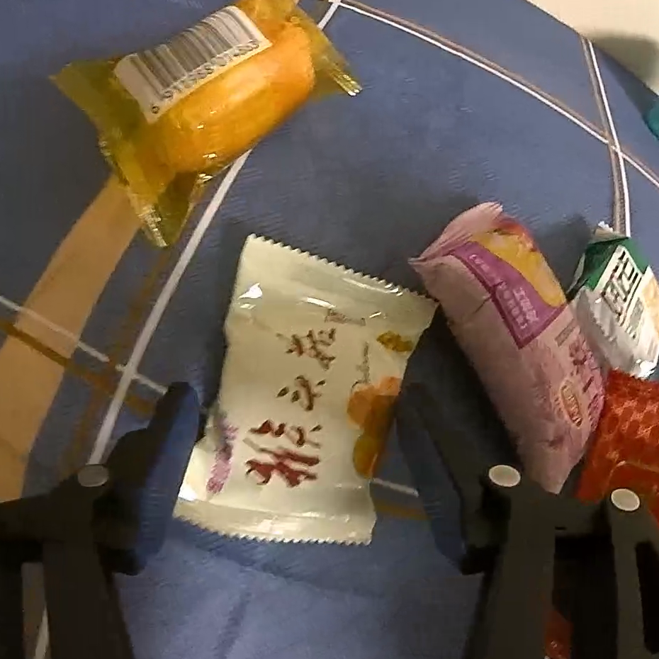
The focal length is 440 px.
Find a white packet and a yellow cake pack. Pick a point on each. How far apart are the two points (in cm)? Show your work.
White packet: pixel (311, 412), depth ~ 11.2 cm
Yellow cake pack: pixel (205, 107), depth ~ 12.8 cm
Difference in the image plane ~ 9.5 cm
Depth difference = 12.8 - 11.2 = 1.6 cm
Total distance = sqrt(difference in the image plane**2 + depth difference**2) = sqrt(9.5**2 + 1.6**2) = 9.6 cm
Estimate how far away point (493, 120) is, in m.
0.198
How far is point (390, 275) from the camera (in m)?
0.156
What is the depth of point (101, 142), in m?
0.129
